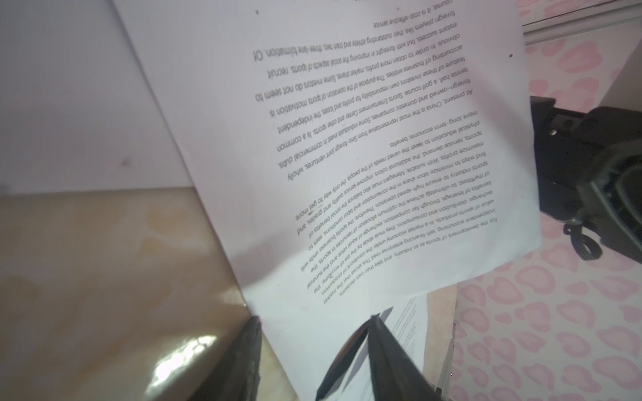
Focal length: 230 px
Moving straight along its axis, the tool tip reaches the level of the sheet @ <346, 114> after 0.061 meters.
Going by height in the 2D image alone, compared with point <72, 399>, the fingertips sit higher.
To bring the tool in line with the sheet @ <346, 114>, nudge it right.
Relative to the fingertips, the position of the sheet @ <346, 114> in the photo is higher.
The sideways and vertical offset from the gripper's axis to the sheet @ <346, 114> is 0.019 meters right and 0.072 meters up.
